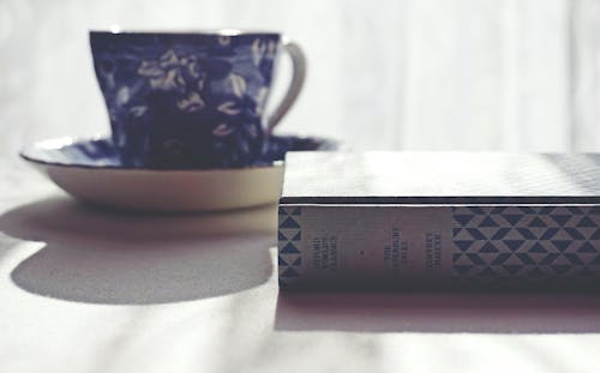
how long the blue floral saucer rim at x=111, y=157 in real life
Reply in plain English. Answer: The estimate for the length of the blue floral saucer rim at x=111, y=157 is 15.1 cm.
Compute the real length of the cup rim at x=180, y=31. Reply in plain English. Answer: At its longest, the cup rim at x=180, y=31 measures roughly 8.2 cm.
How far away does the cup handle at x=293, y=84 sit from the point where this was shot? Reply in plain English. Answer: The cup handle at x=293, y=84 sits 61.9 cm from the camera.
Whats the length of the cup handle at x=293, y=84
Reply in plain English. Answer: Judging from the image, the cup handle at x=293, y=84 is about 4.5 cm long.
